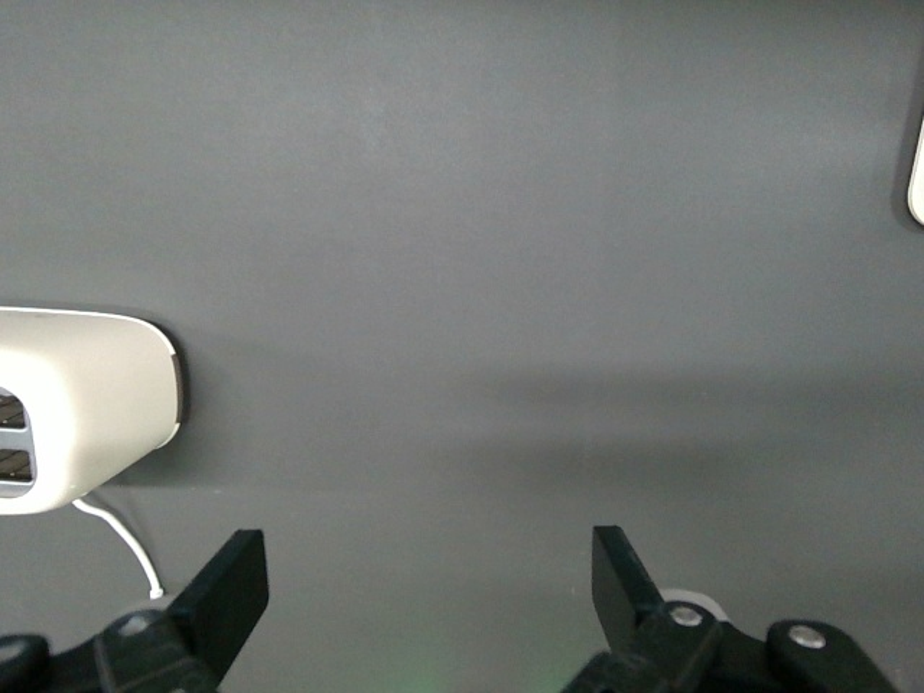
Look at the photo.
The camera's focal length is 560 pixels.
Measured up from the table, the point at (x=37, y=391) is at 16 centimeters.
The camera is 53 centimeters above the table.
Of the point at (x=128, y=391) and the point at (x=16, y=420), the point at (x=128, y=391) is lower.
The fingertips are 38 centimeters off the table.
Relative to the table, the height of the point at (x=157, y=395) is 5 centimeters.
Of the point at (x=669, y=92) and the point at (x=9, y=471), the point at (x=669, y=92) is lower.
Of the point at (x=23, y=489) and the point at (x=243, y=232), the point at (x=23, y=489) is higher.
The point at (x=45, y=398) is 16 centimeters above the table.
